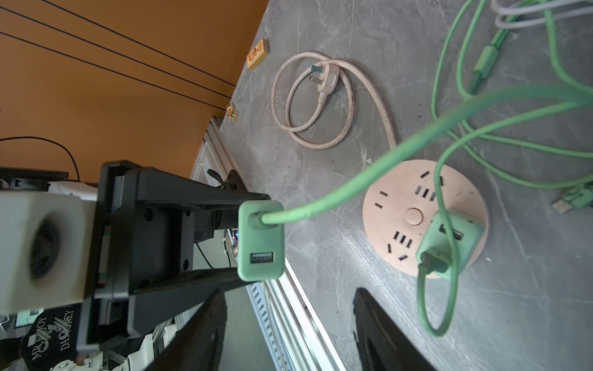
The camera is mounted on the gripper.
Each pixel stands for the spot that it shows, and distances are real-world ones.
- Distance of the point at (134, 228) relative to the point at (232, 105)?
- Approx. 44.3 centimeters.
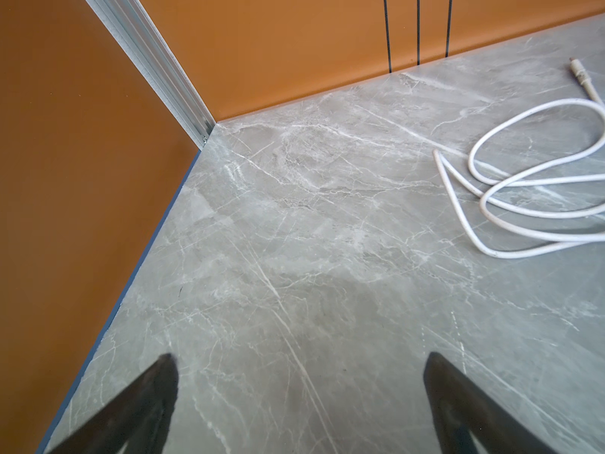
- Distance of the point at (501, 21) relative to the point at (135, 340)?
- Approx. 52.8 centimeters.
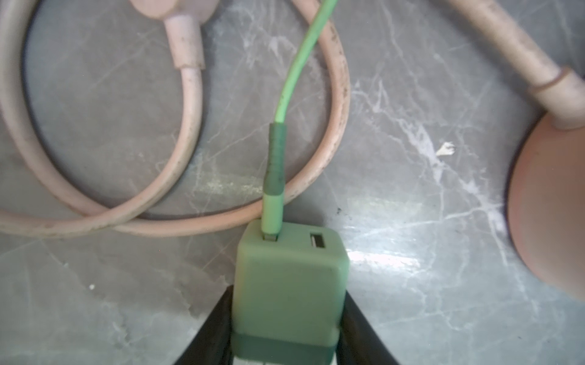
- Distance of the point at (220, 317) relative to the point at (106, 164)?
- Approx. 8.1 centimeters.
